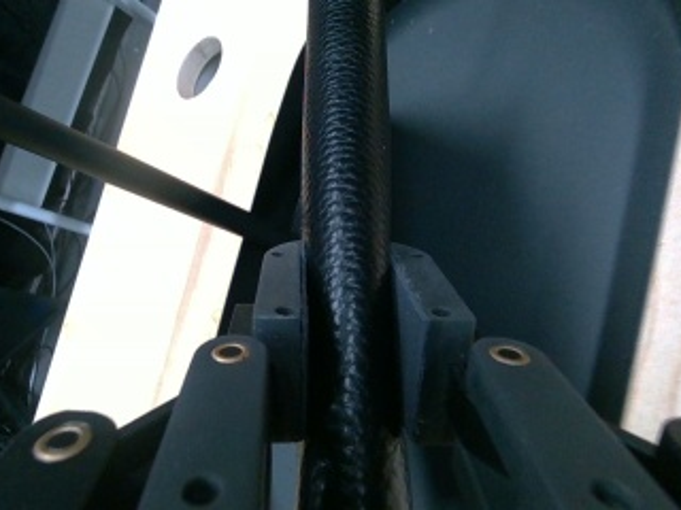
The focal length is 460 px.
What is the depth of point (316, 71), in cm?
12.7
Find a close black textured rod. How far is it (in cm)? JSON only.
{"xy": [345, 94], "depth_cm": 11.6}
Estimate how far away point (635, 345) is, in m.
0.14
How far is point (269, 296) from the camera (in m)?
0.09
